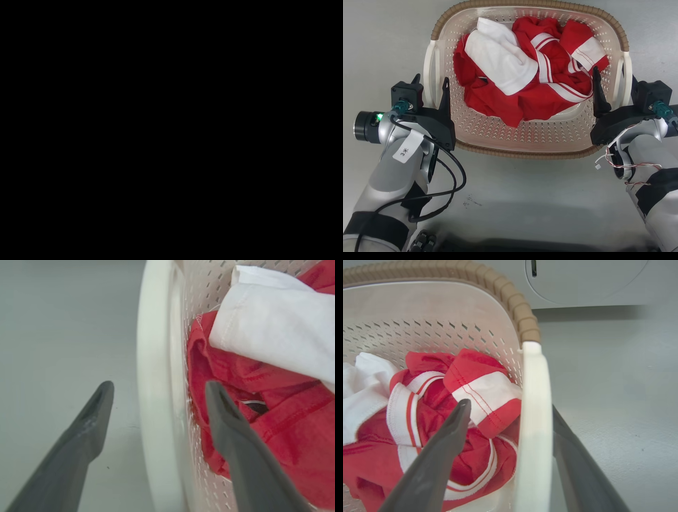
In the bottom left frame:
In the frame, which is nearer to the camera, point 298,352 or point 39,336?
point 298,352

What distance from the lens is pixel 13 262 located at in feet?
0.86

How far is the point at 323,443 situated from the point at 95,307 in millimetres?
243

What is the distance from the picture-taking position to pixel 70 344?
256 mm

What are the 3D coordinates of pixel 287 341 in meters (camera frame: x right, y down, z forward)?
(0.063, -0.023, 0.123)

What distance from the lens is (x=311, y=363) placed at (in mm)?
117

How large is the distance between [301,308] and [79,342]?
216 mm

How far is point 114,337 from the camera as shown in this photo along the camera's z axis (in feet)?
0.83

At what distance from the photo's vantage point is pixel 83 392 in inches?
9.76

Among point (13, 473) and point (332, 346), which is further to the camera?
point (13, 473)

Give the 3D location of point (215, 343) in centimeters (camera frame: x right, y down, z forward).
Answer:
(3.0, -2.7, 14.8)

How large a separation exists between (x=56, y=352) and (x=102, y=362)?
2.16 inches

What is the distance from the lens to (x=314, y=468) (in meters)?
0.14

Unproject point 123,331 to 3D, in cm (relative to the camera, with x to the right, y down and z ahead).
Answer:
(-4.8, -5.9, 25.4)

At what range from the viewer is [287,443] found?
0.15 metres

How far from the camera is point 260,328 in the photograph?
130 mm

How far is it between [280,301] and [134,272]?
18.3 cm

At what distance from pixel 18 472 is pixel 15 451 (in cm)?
2.1

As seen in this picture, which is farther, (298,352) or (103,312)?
(103,312)

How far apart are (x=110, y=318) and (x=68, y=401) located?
3.99 inches

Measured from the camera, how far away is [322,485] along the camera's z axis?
15.0cm
